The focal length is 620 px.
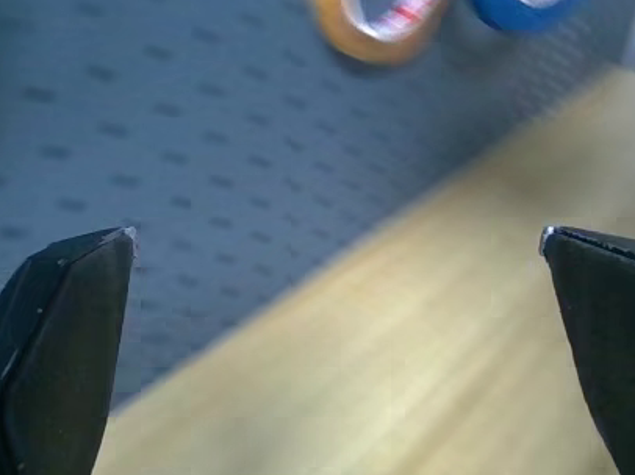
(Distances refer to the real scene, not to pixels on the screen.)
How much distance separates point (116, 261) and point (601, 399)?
7.6cm

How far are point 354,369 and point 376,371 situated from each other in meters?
0.012

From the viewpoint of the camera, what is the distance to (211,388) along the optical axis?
0.328 m

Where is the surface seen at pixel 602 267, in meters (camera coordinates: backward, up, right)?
(-0.092, -0.004, 0.042)

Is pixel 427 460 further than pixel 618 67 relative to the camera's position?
No

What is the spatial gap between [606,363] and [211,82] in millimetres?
203

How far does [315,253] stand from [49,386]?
30.9cm

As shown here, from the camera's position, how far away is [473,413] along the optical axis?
0.325m

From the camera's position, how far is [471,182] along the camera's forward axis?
468mm

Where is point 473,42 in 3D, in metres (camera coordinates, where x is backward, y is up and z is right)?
(-0.389, 0.124, 0.099)

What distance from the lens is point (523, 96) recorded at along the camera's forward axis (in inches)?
19.08

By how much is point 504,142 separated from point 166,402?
332 mm

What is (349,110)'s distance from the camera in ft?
1.088

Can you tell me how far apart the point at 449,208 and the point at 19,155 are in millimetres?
307

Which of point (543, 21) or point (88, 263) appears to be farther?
point (543, 21)

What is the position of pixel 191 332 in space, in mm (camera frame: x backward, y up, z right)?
(-328, -50, -67)

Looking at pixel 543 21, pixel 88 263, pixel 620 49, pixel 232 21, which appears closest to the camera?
pixel 88 263

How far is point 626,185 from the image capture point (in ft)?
1.549

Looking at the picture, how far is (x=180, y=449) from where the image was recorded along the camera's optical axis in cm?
30.2

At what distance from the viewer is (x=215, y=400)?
0.323 m

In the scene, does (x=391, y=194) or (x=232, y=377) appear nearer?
(x=232, y=377)

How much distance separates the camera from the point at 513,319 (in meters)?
0.372

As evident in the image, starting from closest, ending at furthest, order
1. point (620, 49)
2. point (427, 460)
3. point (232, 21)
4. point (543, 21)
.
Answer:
point (232, 21)
point (427, 460)
point (543, 21)
point (620, 49)
